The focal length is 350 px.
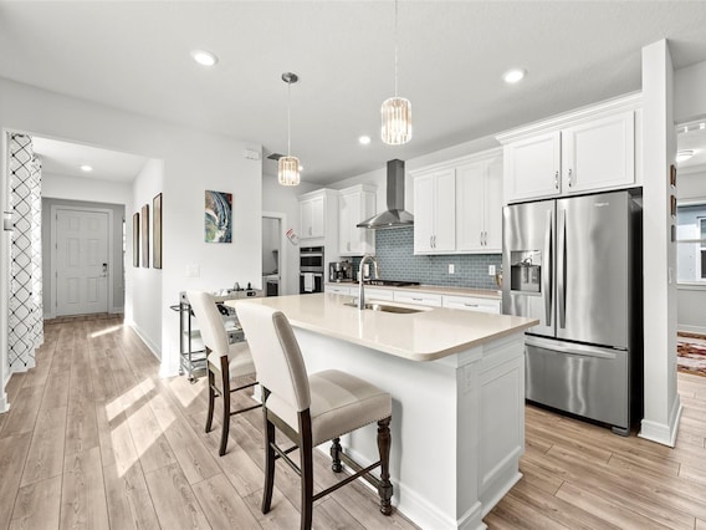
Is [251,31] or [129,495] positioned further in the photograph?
[251,31]

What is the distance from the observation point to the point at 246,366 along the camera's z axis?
7.66ft

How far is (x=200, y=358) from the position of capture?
3.84 m

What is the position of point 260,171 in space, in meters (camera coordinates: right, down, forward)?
(-1.15, -1.17, 4.34)

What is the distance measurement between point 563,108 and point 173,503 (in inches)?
168

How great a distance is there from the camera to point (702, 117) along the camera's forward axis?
8.22 ft

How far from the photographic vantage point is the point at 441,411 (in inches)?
58.5

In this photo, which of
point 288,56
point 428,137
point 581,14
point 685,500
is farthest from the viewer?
point 428,137

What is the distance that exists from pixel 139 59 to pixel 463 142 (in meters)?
3.39

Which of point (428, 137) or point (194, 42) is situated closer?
point (194, 42)

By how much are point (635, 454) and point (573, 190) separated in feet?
6.19

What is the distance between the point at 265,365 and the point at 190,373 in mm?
2389

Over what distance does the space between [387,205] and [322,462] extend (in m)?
3.70

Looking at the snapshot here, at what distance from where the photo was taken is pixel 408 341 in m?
1.37

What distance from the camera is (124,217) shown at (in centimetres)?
744

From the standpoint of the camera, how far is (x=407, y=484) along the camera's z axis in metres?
1.66

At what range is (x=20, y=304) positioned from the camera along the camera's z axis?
3.89 metres

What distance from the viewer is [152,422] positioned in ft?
8.70

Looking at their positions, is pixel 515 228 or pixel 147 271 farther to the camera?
pixel 147 271

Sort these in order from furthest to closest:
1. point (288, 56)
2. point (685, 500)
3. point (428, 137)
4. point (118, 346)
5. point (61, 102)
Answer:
point (118, 346)
point (428, 137)
point (61, 102)
point (288, 56)
point (685, 500)

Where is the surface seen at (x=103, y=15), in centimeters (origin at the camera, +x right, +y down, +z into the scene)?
(-150, -150, 213)

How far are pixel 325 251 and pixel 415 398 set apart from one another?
13.9 ft

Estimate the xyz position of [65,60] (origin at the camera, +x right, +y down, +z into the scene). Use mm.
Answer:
(-2114, -1505, 2607)
